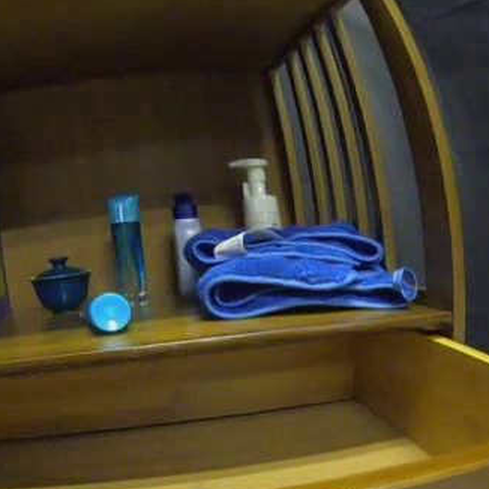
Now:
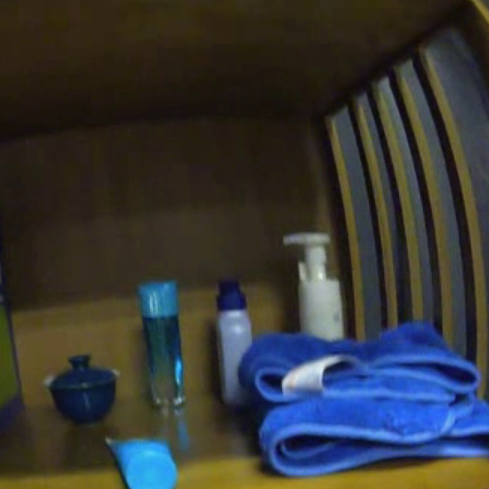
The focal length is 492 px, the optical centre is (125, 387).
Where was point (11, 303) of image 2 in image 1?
[0, 223]
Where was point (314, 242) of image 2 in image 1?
[254, 165]
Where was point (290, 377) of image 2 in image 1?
[220, 245]
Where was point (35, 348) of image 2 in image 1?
[21, 258]
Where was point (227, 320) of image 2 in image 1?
[181, 225]
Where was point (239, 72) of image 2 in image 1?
[189, 33]
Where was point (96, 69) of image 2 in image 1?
[72, 32]
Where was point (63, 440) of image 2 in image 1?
[44, 325]
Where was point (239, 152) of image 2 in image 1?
[194, 98]
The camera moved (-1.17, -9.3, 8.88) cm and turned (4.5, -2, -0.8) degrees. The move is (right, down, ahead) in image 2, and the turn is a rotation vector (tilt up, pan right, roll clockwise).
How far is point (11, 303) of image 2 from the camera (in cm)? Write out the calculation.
Match in image 1: (0, 223)
Lens distortion: too large to triangulate
Depth by eye ≈ 55.8 cm
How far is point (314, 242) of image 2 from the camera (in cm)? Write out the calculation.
Match in image 1: (254, 165)
Lens distortion: too large to triangulate
Depth by eye ≈ 44.0 cm
